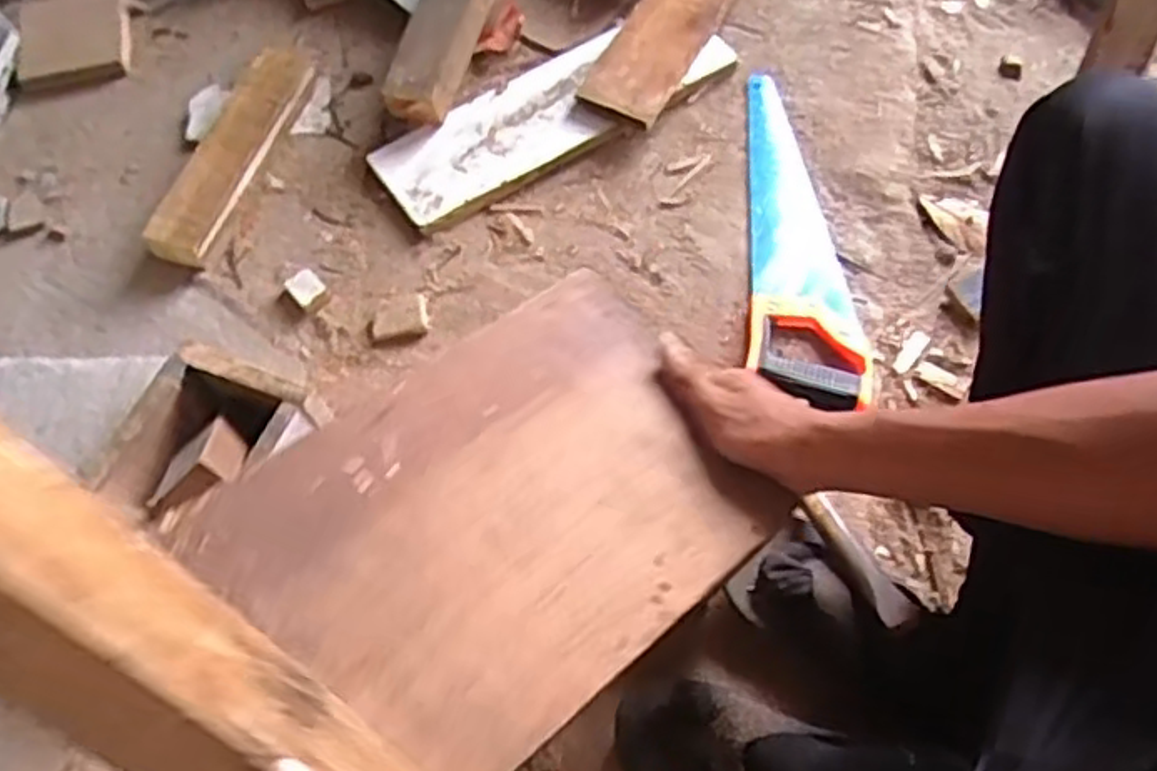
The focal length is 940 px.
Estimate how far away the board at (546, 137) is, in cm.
102.6
